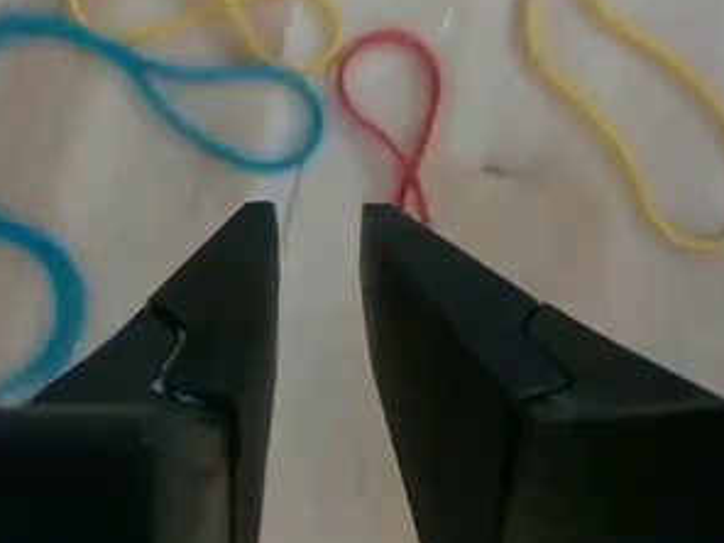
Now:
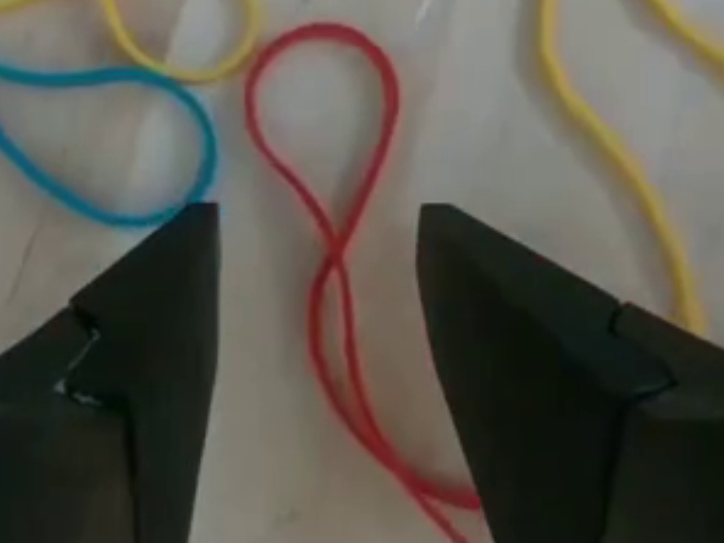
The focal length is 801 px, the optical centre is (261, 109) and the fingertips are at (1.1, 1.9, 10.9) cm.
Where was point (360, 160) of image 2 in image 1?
[419, 117]
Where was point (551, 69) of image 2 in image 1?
[536, 56]
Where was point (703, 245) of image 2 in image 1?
[647, 162]
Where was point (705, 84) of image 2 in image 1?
[637, 60]
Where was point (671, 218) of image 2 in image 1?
[625, 146]
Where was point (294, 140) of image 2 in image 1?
[373, 107]
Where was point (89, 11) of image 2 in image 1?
[224, 30]
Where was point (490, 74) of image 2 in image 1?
[497, 60]
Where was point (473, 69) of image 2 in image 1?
[484, 58]
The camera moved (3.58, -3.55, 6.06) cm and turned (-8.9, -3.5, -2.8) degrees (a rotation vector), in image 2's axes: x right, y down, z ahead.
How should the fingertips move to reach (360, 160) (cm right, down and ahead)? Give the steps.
In image 1: (419, 117)
Lens distortion: small
With the camera's turn undone = (419, 117) rotated by (8.9, 3.5, 2.8) degrees = (475, 0)
Shift in y = 0 − 160 = -160 px
Pixels from centre = 0 − 109 = -109 px
Depth = (focal length × move down − pixels from centre × move ahead) / shift = (801 × (-3.55) − (-109) × 6.06) / (-160) = (-2843.55 − (-660.54)) / (-160) = -2183.01 / (-160) = 13.6 cm
Right of the camera = (x − centre x) × depth / focal length = (360 − 261) × 13.6 / 801 = 1.7 cm
Down from the camera = (y − centre y) × depth / focal length = (160 − 109) × 13.6 / 801 = 0.9 cm
Offset = (right, down, depth) − fingertips = (1.7, 0.9, 13.6) − (1.1, 1.9, 10.9) = (0.6, -1.0, 2.7) cm
Is that point where the fingertips would close? no
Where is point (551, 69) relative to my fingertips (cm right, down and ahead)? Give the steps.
In image 1: (536, 56)
Lens distortion: small
With the camera's turn undone = (536, 56) rotated by (8.9, 3.5, 2.8) degrees = (604, -59)
Shift in y = -59 − 69 = -128 px
Pixels from centre = -59 − 109 = -168 px
Depth = (focal length × move down − pixels from centre × move ahead) / shift = (801 × (-3.55) − (-168) × 6.06) / (-128) = (-2843.55 − (-1018.08)) / (-128) = -1825.47 / (-128) = 14.3 cm
Right of the camera = (x − centre x) × depth / focal length = (551 − 261) × 14.3 / 801 = 5.2 cm
Down from the camera = (y − centre y) × depth / focal length = (69 − 109) × 14.3 / 801 = -0.7 cm
Offset = (right, down, depth) − fingertips = (5.2, -0.7, 14.3) − (1.1, 1.9, 10.9) = (4.1, -2.6, 3.4) cm
Is that point where the fingertips would close? no
